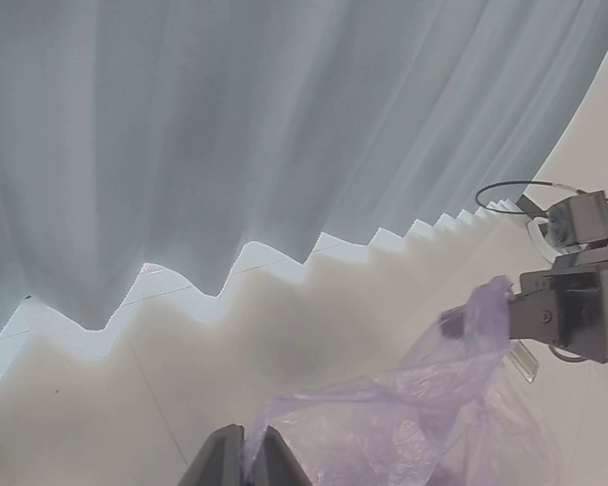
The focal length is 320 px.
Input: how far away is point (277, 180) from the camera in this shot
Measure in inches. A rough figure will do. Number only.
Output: 21
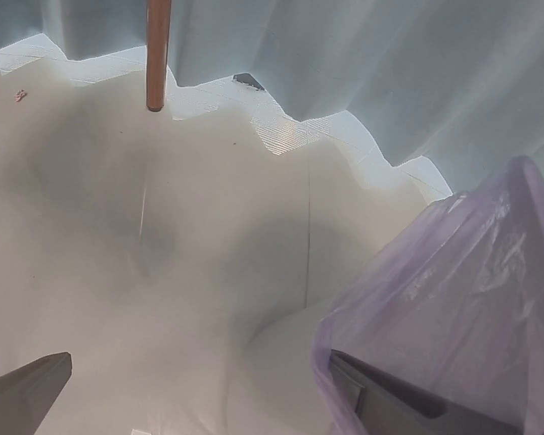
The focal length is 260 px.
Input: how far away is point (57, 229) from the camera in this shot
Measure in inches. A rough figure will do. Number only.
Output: 8
